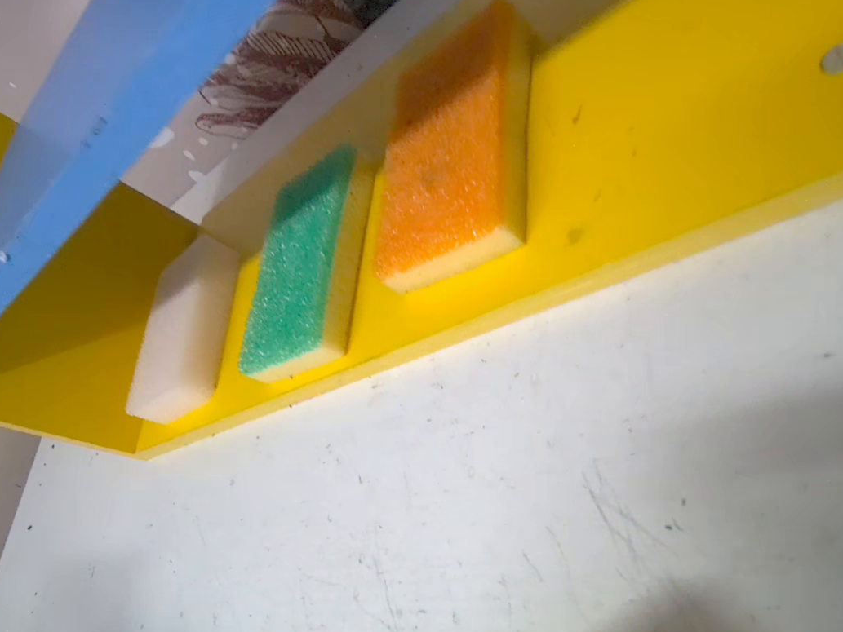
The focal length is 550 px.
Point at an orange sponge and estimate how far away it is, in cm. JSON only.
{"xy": [452, 217], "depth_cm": 21.7}
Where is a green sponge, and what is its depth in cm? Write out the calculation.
Pixel: (300, 316)
Opposite edges: (289, 376), (327, 157)
Size in the image = √((327 − 289)² + (376 − 157)²) = 222 px
Actual size ≈ 11.7 cm
Depth = focal length × actual size ÷ size in the image = 550 × 11.7 ÷ 222 = 29.0 cm
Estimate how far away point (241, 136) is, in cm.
56.8
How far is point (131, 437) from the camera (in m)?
0.412
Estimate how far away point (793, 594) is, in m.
0.136
